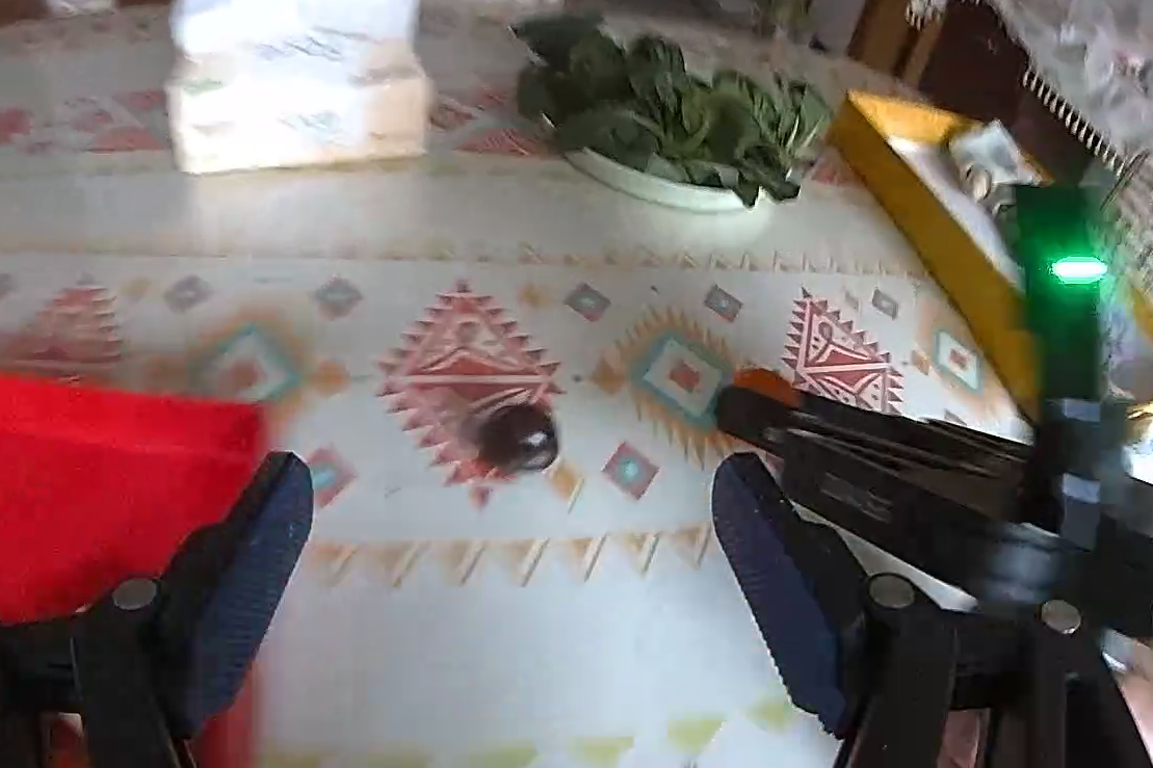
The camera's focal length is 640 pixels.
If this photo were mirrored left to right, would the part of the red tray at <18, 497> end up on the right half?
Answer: Yes
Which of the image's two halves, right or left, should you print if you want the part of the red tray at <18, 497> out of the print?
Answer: Right
